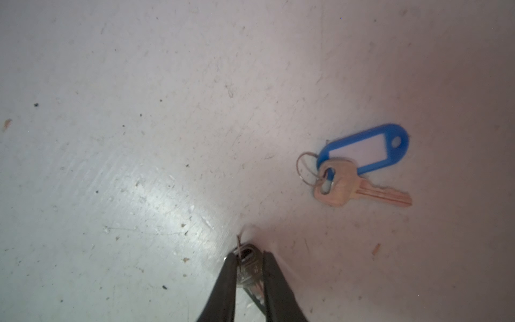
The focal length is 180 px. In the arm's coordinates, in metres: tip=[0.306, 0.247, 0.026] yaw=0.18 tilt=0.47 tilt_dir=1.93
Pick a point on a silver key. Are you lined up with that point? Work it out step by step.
Silver key: pixel (248, 269)
Where the gripper would land: (247, 250)
Gap right in the picture: about 0.001 m
Gap up in the picture: about -0.010 m
Picture right, in the arm's axes = (cos(yaw), sin(yaw)) = (cos(0.18), sin(0.18)) = (0.984, 0.179)
Picture up, in the arm's axes = (-sin(yaw), cos(yaw)) = (-0.179, 0.984)
Move = gap right * picture right + gap up * picture up = 0.001 * (0.984, 0.179) + (-0.010) * (-0.179, 0.984) = (0.003, -0.010) m
New position = tip + move = (0.306, 0.247) + (0.003, -0.010) = (0.309, 0.237) m
Length of the move = sqrt(0.003^2 + (-0.010)^2) = 0.010 m
Lined up (within 0.02 m)? 0.010 < 0.02, so yes
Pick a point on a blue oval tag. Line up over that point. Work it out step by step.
Blue oval tag: pixel (371, 145)
Where the gripper would land: (247, 250)
Gap right in the picture: about 0.070 m
Gap up in the picture: about 0.057 m
Picture right, in the arm's axes = (cos(yaw), sin(yaw)) = (cos(0.18), sin(0.18)) = (0.984, 0.179)
Picture up, in the arm's axes = (-sin(yaw), cos(yaw)) = (-0.179, 0.984)
Move = gap right * picture right + gap up * picture up = 0.070 * (0.984, 0.179) + 0.057 * (-0.179, 0.984) = (0.059, 0.069) m
New position = tip + move = (0.306, 0.247) + (0.059, 0.069) = (0.365, 0.316) m
Length of the move = sqrt(0.059^2 + 0.069^2) = 0.091 m
Lined up before moving (within 0.02 m)? 0.091 >= 0.02, so no
